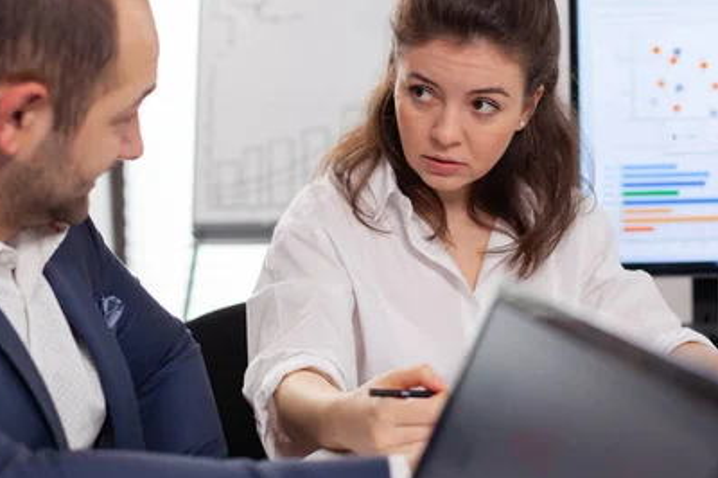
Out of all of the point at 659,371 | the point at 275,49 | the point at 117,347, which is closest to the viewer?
the point at 659,371

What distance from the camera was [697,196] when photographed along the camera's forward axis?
8.37 feet

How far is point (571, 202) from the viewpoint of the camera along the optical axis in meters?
2.06

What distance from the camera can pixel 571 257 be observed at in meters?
2.04

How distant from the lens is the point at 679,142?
8.37ft

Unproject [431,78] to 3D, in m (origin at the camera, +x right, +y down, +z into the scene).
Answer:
(0.10, -0.23, 1.86)

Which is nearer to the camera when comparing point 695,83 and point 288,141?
point 695,83

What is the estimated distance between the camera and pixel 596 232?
2.07 meters

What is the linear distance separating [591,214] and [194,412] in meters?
0.74

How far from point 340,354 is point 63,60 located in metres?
0.70

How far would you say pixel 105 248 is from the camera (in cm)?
175

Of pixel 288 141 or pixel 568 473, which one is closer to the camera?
pixel 568 473

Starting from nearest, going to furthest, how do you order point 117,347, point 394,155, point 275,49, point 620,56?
1. point 117,347
2. point 394,155
3. point 620,56
4. point 275,49

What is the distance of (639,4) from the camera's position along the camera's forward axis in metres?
2.52

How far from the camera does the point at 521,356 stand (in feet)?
2.70

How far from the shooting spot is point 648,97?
8.34 feet

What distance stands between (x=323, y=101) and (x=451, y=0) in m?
1.84

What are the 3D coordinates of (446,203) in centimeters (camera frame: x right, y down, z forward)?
(14, -5, 203)

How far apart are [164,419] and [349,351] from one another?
0.30m

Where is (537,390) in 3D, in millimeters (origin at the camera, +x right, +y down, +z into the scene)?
(107, 91, 784)

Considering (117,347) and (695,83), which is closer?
(117,347)

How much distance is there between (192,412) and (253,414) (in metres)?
0.22
